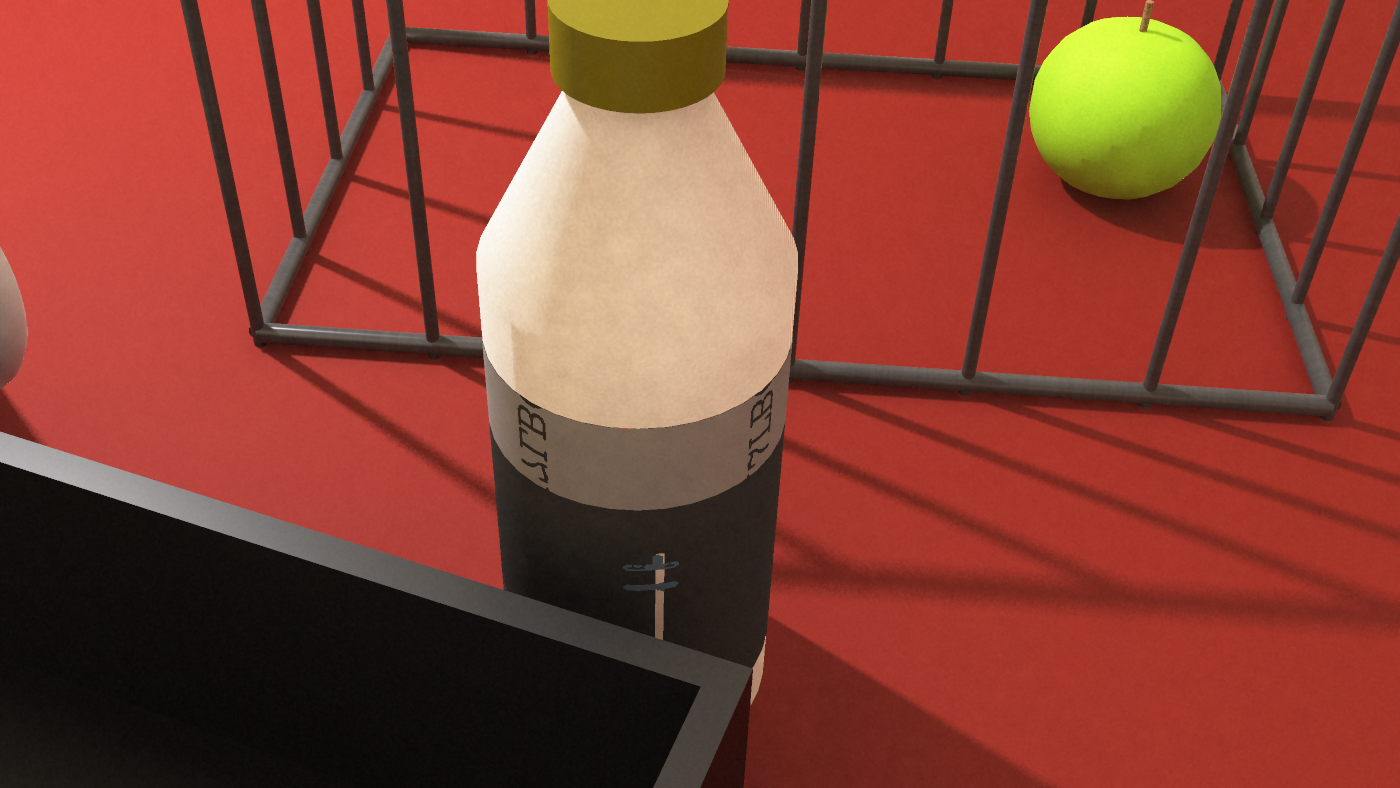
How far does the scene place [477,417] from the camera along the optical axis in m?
0.426

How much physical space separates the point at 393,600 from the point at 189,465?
0.152 metres

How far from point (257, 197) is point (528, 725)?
274 mm

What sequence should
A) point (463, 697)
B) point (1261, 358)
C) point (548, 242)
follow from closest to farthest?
point (548, 242)
point (463, 697)
point (1261, 358)

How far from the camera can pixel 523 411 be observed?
28.1 cm

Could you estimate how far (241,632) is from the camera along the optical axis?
0.308 metres

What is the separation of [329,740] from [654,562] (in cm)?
8.5

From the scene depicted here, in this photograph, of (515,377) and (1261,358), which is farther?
(1261,358)

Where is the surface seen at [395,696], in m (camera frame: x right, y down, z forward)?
(-0.061, 0.060, 0.302)

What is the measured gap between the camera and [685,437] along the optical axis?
277 mm

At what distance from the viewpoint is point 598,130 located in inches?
9.99

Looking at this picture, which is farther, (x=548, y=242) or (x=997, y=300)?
(x=997, y=300)

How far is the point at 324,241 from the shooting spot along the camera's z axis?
487 millimetres

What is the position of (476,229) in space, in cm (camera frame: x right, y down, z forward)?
(-7.3, -5.4, 49.4)

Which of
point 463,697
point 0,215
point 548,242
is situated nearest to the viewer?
point 548,242

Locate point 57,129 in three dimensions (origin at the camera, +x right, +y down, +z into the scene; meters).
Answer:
(-0.226, -0.093, 0.532)

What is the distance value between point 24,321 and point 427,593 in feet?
0.532

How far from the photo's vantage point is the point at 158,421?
1.381 ft

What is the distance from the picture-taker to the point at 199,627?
0.313 meters

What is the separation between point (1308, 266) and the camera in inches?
17.94

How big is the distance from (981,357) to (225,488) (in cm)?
21.9

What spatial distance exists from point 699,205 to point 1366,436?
0.259 metres
